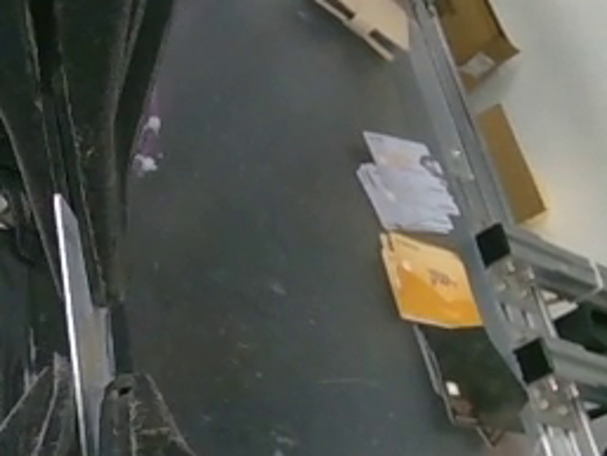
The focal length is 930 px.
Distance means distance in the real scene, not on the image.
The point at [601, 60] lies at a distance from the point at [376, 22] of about 1.679 meters.
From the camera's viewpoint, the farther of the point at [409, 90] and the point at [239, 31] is the point at [409, 90].
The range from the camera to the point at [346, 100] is 0.795 meters.
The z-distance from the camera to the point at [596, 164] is 2.367 meters.
